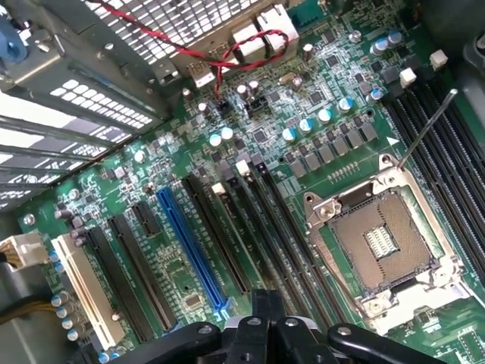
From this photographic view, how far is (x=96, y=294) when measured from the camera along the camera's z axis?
8.34 inches

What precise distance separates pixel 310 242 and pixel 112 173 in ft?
0.497

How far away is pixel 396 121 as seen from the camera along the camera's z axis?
19.5 centimetres

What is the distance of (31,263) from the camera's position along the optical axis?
8.20 inches

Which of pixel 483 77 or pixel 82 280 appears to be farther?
pixel 82 280

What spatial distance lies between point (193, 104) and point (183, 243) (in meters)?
0.098

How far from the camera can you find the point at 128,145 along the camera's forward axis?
21.9 centimetres

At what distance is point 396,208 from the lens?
0.647 feet

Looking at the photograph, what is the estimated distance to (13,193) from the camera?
20.2 cm

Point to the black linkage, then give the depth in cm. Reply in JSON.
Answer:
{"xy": [258, 338], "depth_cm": 8.7}

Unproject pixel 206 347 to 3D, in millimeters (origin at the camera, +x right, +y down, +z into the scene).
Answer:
(-10, 48, 88)

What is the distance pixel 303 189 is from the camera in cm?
20.5

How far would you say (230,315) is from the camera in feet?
0.650

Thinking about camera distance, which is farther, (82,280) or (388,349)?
(82,280)

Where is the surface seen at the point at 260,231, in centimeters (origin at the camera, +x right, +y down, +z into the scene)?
(1.3, 3.1, 20.5)

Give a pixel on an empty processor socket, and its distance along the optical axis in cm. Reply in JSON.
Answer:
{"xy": [386, 250], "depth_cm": 20.0}

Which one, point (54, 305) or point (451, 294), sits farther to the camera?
point (54, 305)

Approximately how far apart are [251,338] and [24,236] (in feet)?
0.664

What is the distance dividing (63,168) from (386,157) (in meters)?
0.221
